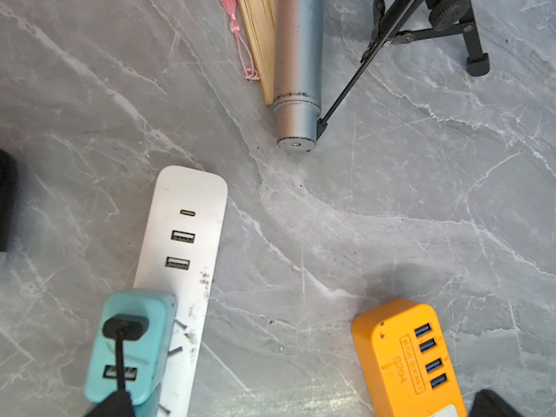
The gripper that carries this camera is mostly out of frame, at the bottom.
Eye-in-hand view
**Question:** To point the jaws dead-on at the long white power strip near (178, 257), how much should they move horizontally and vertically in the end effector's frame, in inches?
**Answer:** 2.8 inches to the left and 0.8 inches down.

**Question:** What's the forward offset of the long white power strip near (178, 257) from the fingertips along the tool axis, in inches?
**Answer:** 4.0 inches.

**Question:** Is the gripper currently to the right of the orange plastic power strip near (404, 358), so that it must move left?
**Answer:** Nope.

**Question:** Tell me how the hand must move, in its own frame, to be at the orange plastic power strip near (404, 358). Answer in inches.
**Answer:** 2.5 inches to the right, 3.4 inches down and 3.7 inches forward.

